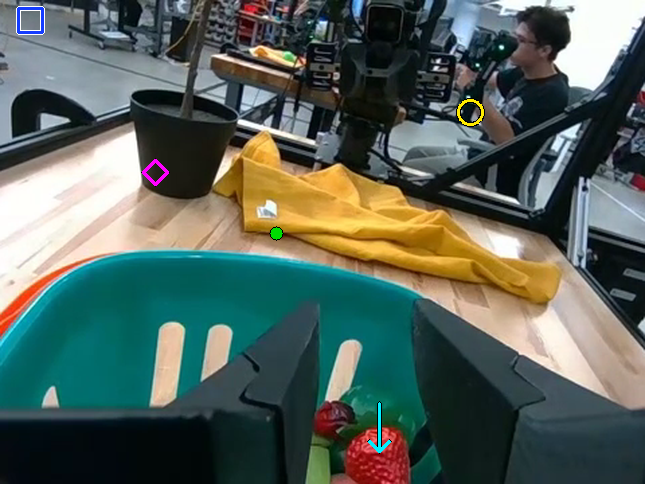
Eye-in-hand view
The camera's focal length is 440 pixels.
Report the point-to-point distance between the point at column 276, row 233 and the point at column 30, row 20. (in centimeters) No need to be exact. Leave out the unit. 664
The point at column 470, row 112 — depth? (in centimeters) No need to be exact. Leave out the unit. 189
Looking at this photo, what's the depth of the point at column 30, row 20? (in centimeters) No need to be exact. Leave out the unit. 541
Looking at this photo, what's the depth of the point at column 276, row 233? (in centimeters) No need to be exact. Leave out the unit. 49
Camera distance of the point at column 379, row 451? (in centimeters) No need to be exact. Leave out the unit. 20
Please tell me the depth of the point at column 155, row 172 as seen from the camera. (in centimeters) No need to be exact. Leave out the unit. 50
